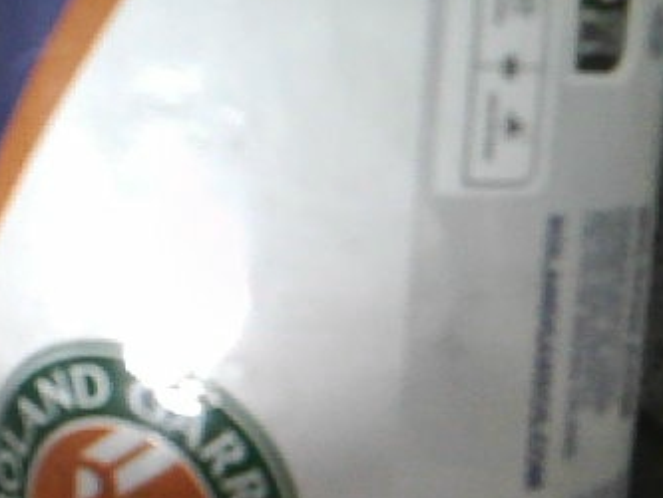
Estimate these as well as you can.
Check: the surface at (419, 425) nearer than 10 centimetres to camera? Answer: yes
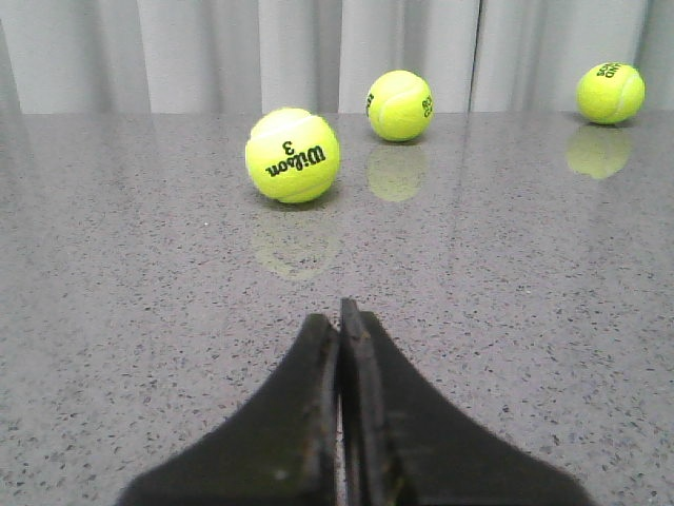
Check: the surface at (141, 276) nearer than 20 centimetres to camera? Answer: no
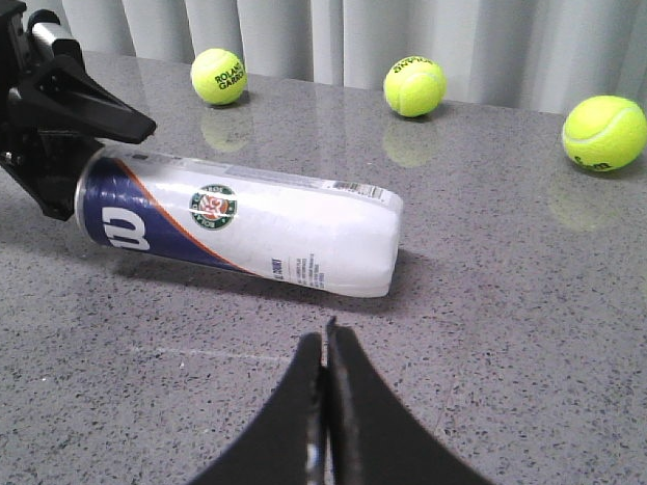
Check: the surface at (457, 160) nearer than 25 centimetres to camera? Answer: no
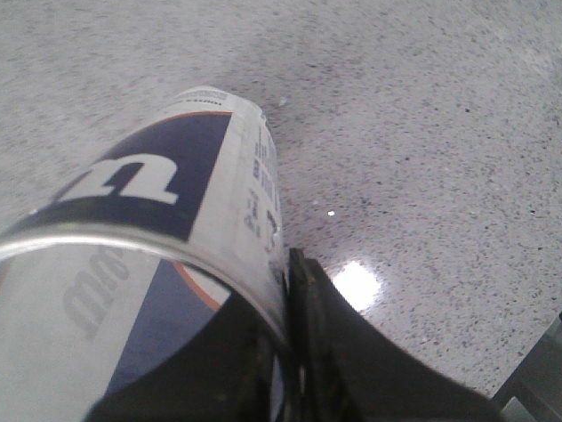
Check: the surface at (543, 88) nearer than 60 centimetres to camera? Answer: yes
